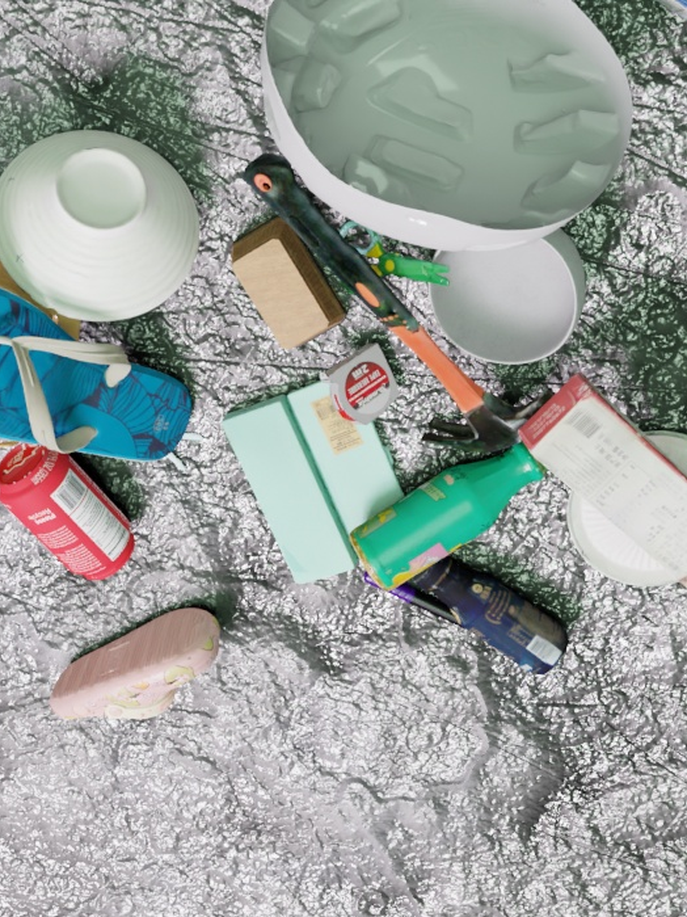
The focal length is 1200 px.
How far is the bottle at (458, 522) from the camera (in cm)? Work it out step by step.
Edges: (362, 568), (533, 458)
Real size parallel to the image plane ≈ 18.8 cm
Size in the image = √((533 − 362)² + (568 − 458)²) = 203 px
Distance = focal length × real size ÷ size in the image = 1200 × 18.8 ÷ 203 = 111.1 cm
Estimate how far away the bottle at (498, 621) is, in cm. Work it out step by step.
Edges: (425, 569), (563, 655)
Real size parallel to the image plane ≈ 15.6 cm
Size in the image = √((563 − 425)² + (655 − 569)²) = 163 px
Distance = focal length × real size ÷ size in the image = 1200 × 15.6 ÷ 163 = 114.8 cm
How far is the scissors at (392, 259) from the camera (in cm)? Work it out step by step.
Edges: (338, 230), (449, 283)
Real size parallel to the image plane ≈ 10.5 cm
Size in the image = √((449 − 338)² + (283 − 230)²) = 123 px
Distance = focal length × real size ÷ size in the image = 1200 × 10.5 ÷ 123 = 102.4 cm
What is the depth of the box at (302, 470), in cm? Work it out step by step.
Edges: (276, 396), (355, 568)
Real size parallel to the image plane ≈ 18.0 cm
Size in the image = √((355 − 276)² + (568 − 396)²) = 189 px
Distance = focal length × real size ÷ size in the image = 1200 × 18.0 ÷ 189 = 114.3 cm
